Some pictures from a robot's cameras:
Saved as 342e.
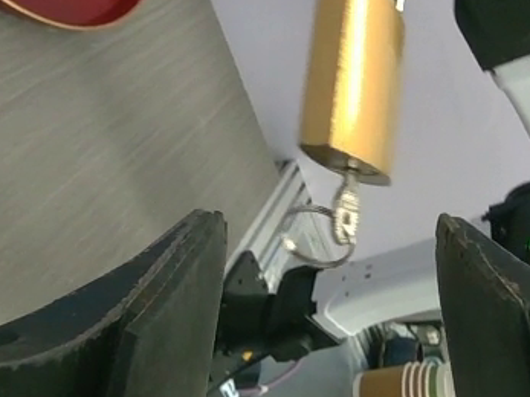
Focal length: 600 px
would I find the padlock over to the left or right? right
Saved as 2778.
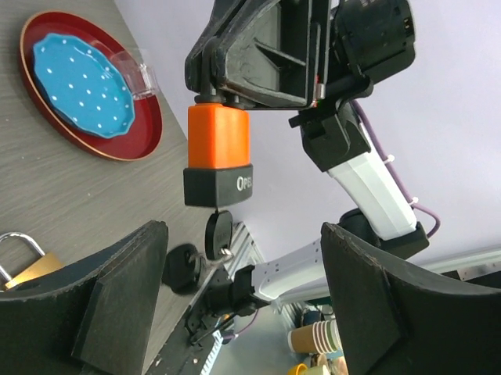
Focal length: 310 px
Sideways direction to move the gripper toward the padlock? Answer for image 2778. left
